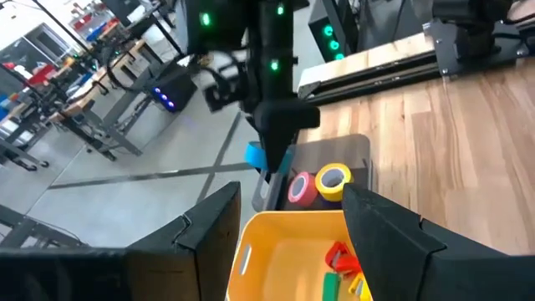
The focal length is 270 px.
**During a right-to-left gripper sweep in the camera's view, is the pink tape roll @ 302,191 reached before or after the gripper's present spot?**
before

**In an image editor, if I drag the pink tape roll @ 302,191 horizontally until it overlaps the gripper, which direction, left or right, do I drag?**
left

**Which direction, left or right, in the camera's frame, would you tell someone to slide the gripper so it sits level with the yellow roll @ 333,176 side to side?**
right

